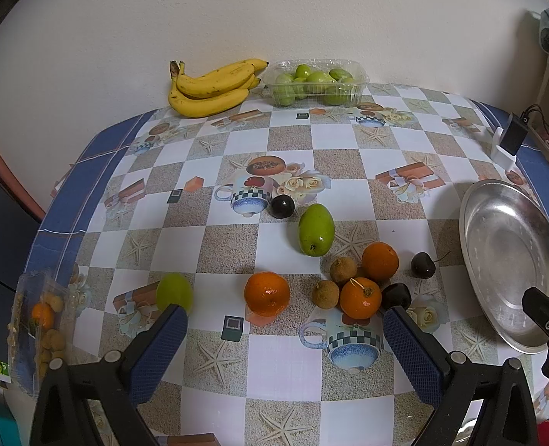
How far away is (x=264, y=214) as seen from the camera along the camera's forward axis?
278mm

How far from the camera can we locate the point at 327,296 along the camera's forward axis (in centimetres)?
19.3

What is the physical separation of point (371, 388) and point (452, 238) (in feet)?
0.632

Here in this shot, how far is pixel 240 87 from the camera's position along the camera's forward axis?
0.431 metres

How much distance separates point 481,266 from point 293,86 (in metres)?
0.402

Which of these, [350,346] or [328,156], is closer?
[350,346]

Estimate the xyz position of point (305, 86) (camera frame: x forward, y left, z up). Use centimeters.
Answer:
(37.4, -5.4, 24.7)

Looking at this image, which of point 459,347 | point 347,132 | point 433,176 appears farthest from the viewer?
point 347,132

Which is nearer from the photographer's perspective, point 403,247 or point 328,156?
point 403,247

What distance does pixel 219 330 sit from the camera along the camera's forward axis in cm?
21.0

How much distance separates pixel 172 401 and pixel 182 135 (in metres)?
0.427

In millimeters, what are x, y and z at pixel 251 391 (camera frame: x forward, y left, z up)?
(173, 22, -151)

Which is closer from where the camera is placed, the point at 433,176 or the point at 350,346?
the point at 350,346

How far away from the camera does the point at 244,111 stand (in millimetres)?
427

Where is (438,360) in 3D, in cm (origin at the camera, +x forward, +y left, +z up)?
(5.6, -5.6, -4.7)

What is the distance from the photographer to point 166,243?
0.277m

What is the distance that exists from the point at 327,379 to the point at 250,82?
1.708ft

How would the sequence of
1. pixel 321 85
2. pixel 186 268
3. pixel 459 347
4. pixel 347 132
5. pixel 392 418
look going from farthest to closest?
pixel 321 85, pixel 347 132, pixel 186 268, pixel 459 347, pixel 392 418

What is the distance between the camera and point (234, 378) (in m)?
0.182

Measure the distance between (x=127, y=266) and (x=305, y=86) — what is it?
40.6 cm

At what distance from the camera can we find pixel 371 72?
429 mm

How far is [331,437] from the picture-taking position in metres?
0.137

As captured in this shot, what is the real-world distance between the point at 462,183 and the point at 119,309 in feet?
1.626
